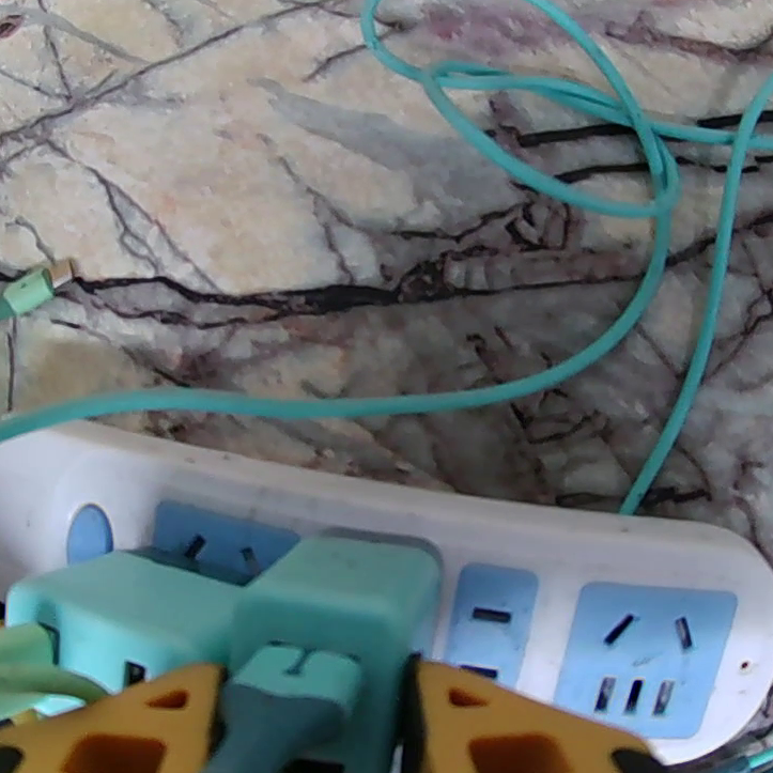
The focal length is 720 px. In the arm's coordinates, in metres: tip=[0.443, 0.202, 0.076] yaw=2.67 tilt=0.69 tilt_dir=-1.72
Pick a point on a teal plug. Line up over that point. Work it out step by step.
Teal plug: pixel (346, 588)
Spot straight below the gripper: (337, 642)
Offset right in the image: about -0.001 m
Offset up in the image: about 0.008 m
Image right, in the arm's axes = (cos(yaw), sin(yaw)) = (cos(2.67), sin(2.67)) = (-0.891, 0.454)
Image up, in the arm's axes = (-sin(yaw), cos(yaw)) = (-0.454, -0.891)
Move = offset right * image right + offset up * image up = -0.001 * (-0.891, 0.454) + 0.008 * (-0.454, -0.891) = (-0.003, -0.008) m
Target = tip + move = (0.443, 0.202) + (-0.003, -0.008) = (0.440, 0.194) m
Distance to move = sqrt((-0.003)^2 + (-0.008)^2) = 0.009 m
Lined up to begin with (within 0.02 m)? 0.009 < 0.02, so yes
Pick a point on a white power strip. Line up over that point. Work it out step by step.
White power strip: pixel (614, 550)
Spot straight below the gripper: (337, 642)
Offset right in the image: about 0.043 m
Offset up in the image: about 0.004 m
Image right, in the arm's axes = (cos(yaw), sin(yaw)) = (cos(2.67), sin(2.67)) = (-0.891, 0.454)
Image up, in the arm's axes = (-sin(yaw), cos(yaw)) = (-0.454, -0.891)
Move = offset right * image right + offset up * image up = 0.043 * (-0.891, 0.454) + 0.004 * (-0.454, -0.891) = (-0.040, 0.016) m
Target = tip + move = (0.443, 0.202) + (-0.040, 0.016) = (0.403, 0.218) m
Distance to move = sqrt((-0.040)^2 + 0.016^2) = 0.043 m
Lined up to begin with (within 0.02 m)? 0.043 >= 0.02, so no
